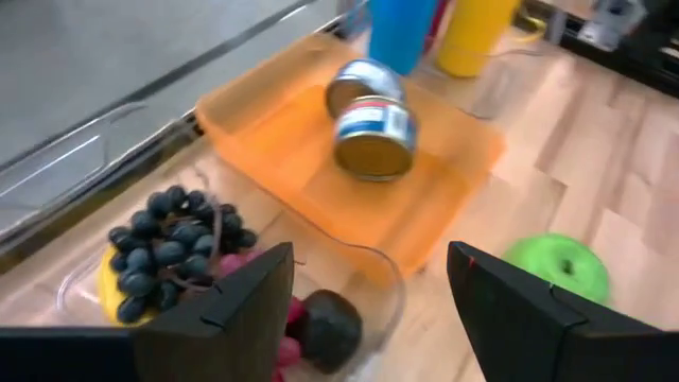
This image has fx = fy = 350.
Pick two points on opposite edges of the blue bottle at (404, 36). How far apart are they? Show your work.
Real size ~ 6.8 cm
Edge pixels: (372, 36), (426, 37)
Size in the image = sqrt((426 - 372)**2 + (37 - 36)**2) = 54 px
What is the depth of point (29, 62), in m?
1.593
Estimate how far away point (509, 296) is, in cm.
7.5
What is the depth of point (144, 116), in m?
0.287
